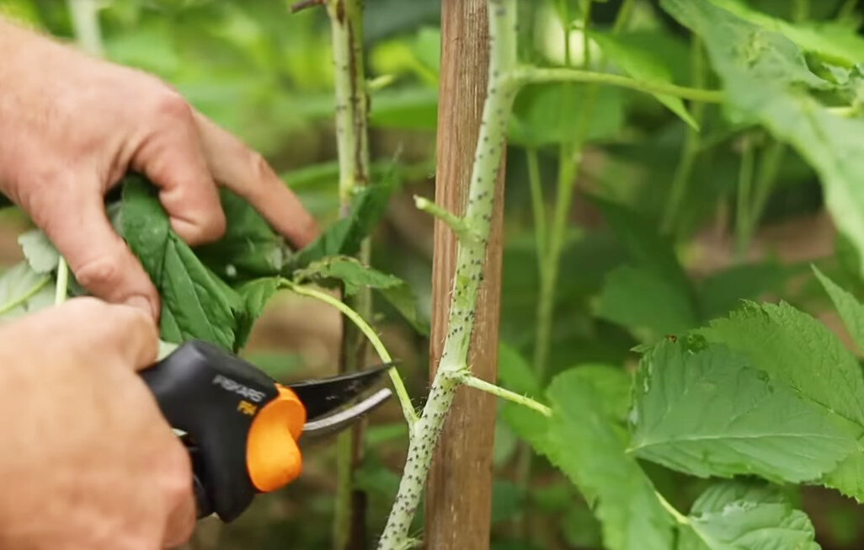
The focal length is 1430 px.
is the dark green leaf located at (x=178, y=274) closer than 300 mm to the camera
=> No.
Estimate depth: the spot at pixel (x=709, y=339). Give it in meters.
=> Around 0.572 m.
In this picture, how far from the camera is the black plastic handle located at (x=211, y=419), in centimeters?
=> Around 53.6 cm.
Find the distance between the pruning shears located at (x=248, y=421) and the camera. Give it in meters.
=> Around 0.539 m.
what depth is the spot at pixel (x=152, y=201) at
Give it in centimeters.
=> Around 61.6 cm.
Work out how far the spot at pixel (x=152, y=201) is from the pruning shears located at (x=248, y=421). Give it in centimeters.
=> Around 12.7 cm.
